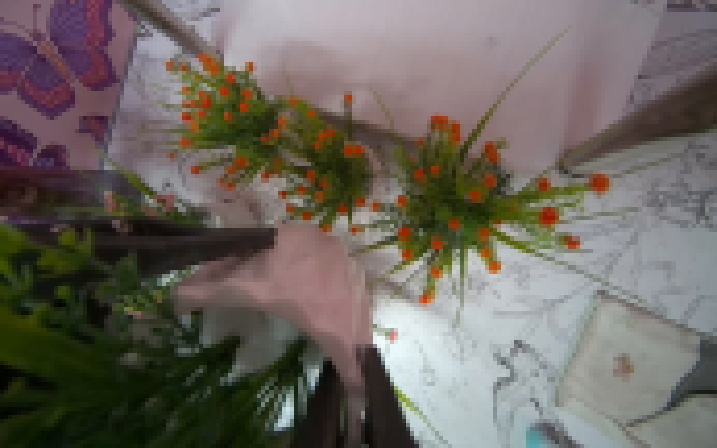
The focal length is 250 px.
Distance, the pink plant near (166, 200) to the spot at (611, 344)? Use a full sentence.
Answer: The segment joining the pink plant near (166, 200) and the spot at (611, 344) has a length of 50.6 cm.
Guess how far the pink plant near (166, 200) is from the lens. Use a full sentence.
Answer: Seen from the camera, the pink plant near (166, 200) lies at a depth of 27.2 cm.
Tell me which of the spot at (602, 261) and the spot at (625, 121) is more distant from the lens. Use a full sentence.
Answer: Between the spot at (625, 121) and the spot at (602, 261), the one that lies farther from the camera is the spot at (602, 261).
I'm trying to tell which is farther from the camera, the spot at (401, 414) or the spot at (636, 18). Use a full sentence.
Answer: Of the pair the spot at (401, 414) and the spot at (636, 18), the one farther out is the spot at (636, 18).
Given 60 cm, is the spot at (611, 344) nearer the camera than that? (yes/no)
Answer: Yes.
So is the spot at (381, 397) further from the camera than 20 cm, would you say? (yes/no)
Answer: No.
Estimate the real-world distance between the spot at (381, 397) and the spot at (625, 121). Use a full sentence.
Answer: Measured in 3D, the distance from the spot at (381, 397) to the spot at (625, 121) is 23.5 cm.
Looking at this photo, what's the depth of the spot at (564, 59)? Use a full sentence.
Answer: The distance between the camera and the spot at (564, 59) comes out to 24.7 cm.
